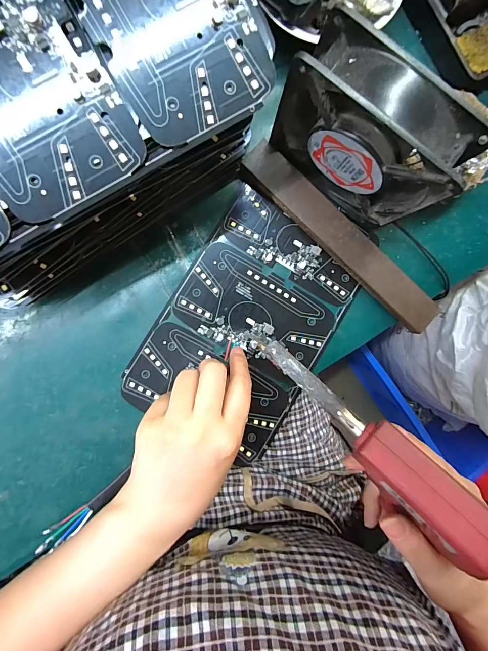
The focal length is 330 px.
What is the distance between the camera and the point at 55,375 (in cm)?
28.1

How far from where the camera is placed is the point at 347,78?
0.554 ft

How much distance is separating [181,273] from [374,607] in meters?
0.26

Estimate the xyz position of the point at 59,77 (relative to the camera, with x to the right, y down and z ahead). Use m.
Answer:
(-0.090, -0.122, 0.148)

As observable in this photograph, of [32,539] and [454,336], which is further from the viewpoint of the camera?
[454,336]

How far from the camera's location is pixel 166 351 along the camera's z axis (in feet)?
0.93

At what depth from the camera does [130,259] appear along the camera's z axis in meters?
0.27

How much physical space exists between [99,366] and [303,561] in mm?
207

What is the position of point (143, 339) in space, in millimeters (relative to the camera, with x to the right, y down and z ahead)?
(-84, 8, 281)

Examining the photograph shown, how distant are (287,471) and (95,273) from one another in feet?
1.03

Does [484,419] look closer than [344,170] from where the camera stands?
No

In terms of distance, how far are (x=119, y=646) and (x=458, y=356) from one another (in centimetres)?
64.1

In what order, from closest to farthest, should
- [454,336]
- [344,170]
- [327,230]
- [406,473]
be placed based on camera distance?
[406,473]
[344,170]
[327,230]
[454,336]

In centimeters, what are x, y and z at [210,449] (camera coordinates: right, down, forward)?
(-2.2, 7.6, 22.3)

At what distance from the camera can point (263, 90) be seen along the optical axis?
16.3 cm

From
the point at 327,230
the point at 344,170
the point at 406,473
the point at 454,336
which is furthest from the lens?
the point at 454,336

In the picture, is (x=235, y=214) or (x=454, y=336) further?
(x=454, y=336)

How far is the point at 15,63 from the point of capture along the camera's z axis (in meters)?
0.14

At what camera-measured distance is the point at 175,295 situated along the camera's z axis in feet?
0.92

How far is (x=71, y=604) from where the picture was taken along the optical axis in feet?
0.77

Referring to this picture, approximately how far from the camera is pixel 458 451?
37.78 inches

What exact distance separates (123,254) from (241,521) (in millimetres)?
279

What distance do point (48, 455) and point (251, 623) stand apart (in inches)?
7.50
